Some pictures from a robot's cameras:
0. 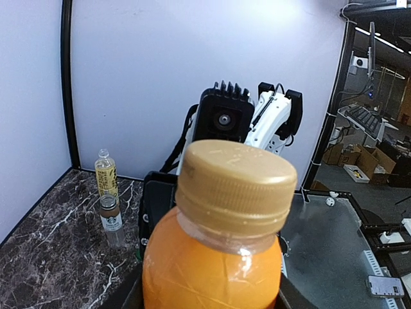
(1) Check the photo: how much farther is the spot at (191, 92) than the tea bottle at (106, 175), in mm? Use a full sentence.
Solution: The depth gap between the tea bottle at (106, 175) and the farther spot at (191, 92) is 136 mm.
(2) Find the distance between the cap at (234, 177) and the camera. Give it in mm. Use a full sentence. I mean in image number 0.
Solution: The range from the camera to the cap at (234, 177) is 62 mm.
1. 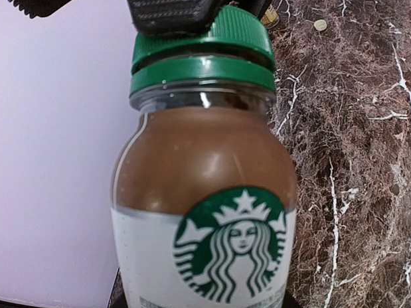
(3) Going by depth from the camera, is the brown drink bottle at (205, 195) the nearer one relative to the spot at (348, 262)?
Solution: yes
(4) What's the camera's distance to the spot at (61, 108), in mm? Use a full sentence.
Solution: Along the camera's viewing axis, the spot at (61, 108) is 470 mm out.
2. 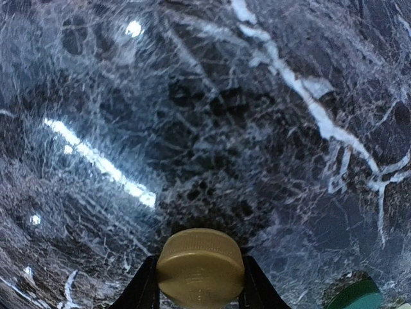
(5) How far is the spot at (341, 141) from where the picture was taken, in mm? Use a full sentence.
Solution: From where the picture was taken, the spot at (341, 141) is about 79 mm away.
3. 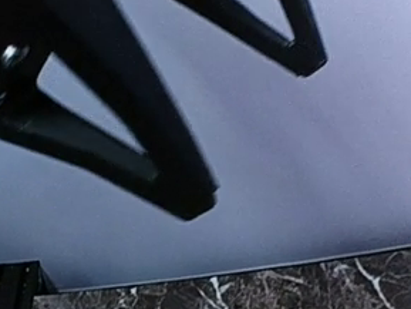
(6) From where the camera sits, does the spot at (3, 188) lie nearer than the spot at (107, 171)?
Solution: no
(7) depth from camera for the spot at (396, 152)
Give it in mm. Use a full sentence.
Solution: Looking through the camera, the spot at (396, 152) is about 520 mm away.
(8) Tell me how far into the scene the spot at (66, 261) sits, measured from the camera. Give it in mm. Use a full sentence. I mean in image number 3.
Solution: The spot at (66, 261) appears at a camera distance of 528 mm.
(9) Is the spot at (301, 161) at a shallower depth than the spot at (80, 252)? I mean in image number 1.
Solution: yes
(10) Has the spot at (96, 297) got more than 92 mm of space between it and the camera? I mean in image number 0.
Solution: no
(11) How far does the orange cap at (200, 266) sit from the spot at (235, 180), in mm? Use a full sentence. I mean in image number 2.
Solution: The distance of the spot at (235, 180) from the orange cap at (200, 266) is about 37 mm.
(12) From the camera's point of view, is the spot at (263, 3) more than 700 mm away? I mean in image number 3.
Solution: no
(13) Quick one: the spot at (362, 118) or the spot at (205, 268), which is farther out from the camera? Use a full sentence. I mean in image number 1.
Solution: Measured from the camera, the farther of the spot at (205, 268) and the spot at (362, 118) is the spot at (362, 118).
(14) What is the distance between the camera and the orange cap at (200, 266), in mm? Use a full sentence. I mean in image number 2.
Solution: The orange cap at (200, 266) sits 76 mm from the camera.
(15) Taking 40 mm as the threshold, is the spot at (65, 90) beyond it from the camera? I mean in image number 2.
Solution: yes
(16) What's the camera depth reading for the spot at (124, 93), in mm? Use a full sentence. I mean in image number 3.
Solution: Relative to the camera, the spot at (124, 93) sits at a depth of 108 mm.
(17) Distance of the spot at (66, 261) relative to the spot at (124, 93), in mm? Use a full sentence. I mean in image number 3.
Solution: The actual distance between the spot at (124, 93) and the spot at (66, 261) is close to 462 mm.
